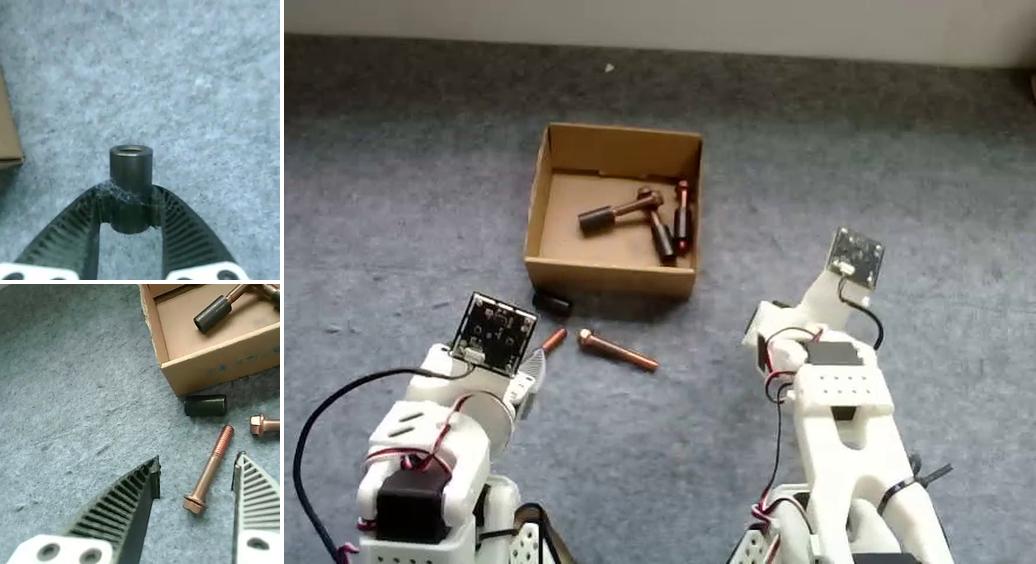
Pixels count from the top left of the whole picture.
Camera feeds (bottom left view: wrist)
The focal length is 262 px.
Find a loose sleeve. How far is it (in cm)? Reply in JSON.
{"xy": [205, 405], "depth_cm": 22.0}
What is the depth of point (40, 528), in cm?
24.0
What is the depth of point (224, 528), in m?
0.196
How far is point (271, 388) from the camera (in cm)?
22.4
